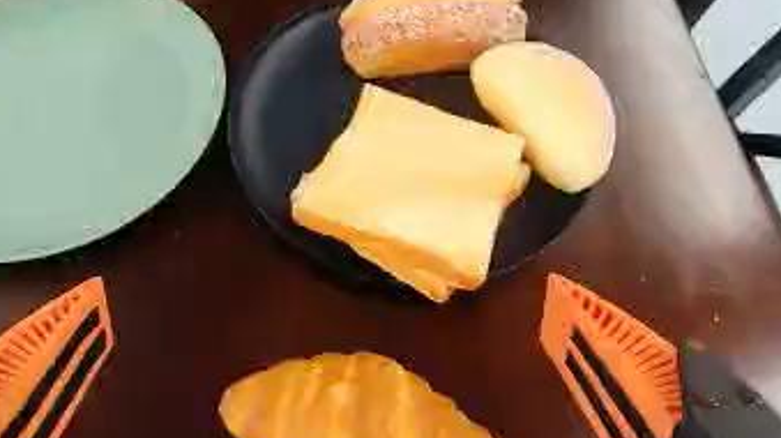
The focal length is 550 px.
On a crowded shelf, which would be harder to squeeze into a gap, the empty green plate at (42, 125) or the croissant?
the empty green plate
Turned upside down by a half turn, would the image show the black plate at (263, 185) in its right half?
yes
To tow the empty green plate at (42, 125) closer to the centre of the photo, which side of it should the rope be tied to, left or right?
right
